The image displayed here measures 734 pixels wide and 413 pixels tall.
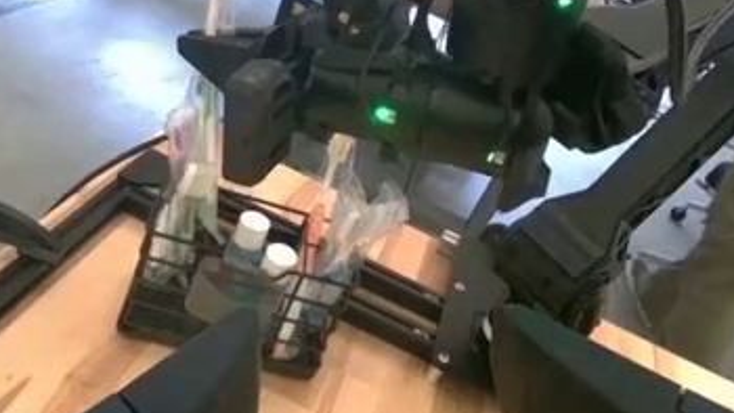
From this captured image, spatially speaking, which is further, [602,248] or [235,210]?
[602,248]

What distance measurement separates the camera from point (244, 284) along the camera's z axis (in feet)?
1.50

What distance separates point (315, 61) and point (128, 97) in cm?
217.0

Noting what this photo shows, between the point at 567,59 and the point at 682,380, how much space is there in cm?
49.9

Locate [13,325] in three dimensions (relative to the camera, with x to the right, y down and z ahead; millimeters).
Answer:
(-248, 84, 459)

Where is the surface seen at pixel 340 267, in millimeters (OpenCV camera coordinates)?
(-19, 41, 462)

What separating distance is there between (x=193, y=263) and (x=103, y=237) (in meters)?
0.15

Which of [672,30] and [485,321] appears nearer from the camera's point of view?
[672,30]

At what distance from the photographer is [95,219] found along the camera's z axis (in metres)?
0.56

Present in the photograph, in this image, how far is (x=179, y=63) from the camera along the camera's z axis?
2.67 meters

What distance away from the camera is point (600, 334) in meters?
0.73

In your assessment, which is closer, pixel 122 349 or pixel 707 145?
pixel 122 349

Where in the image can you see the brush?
[334,162]

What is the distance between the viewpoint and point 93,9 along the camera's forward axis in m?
2.77

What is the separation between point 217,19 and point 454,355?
0.34 m

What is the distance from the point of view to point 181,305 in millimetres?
472

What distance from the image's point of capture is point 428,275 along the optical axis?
691 mm

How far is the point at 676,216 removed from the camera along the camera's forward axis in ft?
10.40
